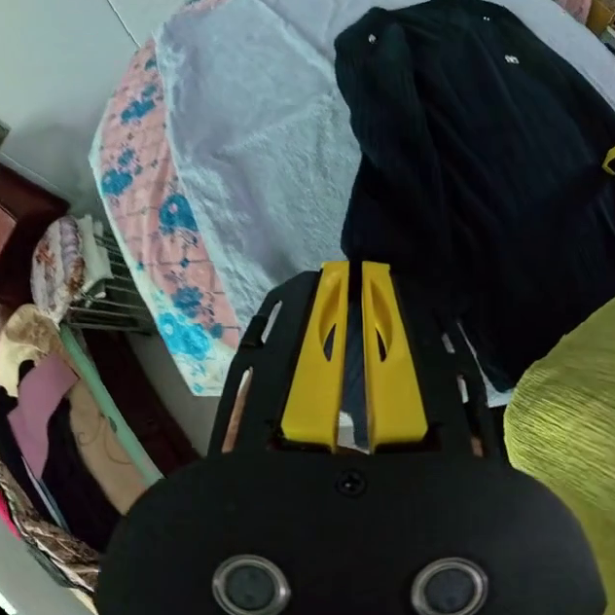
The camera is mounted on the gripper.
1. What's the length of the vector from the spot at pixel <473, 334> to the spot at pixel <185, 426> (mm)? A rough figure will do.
1490 mm
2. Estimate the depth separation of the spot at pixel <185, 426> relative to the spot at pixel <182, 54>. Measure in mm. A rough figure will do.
952 mm
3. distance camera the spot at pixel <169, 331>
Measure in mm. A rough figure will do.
385 mm
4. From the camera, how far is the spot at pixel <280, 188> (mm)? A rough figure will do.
345 mm
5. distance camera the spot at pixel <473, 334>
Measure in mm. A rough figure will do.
284 mm
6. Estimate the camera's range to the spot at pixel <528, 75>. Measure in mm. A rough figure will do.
272 mm
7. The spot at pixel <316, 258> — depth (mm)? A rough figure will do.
330 mm
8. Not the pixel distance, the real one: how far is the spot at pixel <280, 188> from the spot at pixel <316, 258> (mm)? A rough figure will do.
111 mm
